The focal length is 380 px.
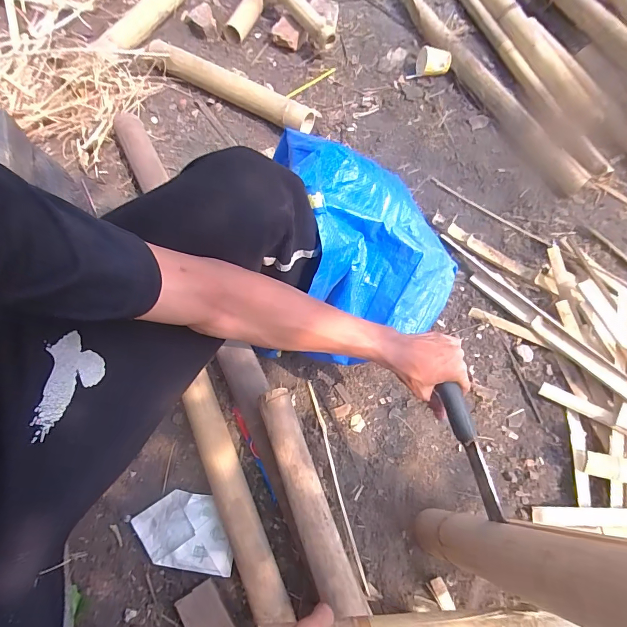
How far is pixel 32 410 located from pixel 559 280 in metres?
0.968

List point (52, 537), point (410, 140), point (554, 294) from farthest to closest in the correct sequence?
point (410, 140), point (554, 294), point (52, 537)

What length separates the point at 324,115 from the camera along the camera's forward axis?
105.3cm

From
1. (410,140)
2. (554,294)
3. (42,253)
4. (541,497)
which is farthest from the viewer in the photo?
(410,140)

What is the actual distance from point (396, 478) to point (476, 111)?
0.989 metres

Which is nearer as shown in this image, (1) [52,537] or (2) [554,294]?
(1) [52,537]

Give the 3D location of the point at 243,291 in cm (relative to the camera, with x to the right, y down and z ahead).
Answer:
(-7.0, -2.0, 37.0)

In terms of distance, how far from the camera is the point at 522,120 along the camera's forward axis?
3.514 ft

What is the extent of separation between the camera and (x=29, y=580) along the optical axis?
309mm

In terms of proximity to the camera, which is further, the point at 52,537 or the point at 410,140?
the point at 410,140

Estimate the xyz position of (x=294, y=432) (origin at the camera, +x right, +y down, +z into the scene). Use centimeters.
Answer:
(-3.3, 20.0, 60.6)

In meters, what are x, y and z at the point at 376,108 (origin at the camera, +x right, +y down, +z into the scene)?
(0.170, -0.562, 1.097)

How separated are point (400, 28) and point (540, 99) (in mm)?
473

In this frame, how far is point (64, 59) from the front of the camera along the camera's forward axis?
105.8cm

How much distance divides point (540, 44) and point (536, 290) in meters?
0.804

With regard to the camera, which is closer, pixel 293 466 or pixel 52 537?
pixel 52 537

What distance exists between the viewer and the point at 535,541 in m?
0.394

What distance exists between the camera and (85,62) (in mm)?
1008

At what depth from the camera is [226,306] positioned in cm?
35.9

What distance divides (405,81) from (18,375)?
119.2 cm

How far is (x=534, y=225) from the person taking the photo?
37.13 inches

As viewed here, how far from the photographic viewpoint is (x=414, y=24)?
1.195m

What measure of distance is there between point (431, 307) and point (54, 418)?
0.604 m
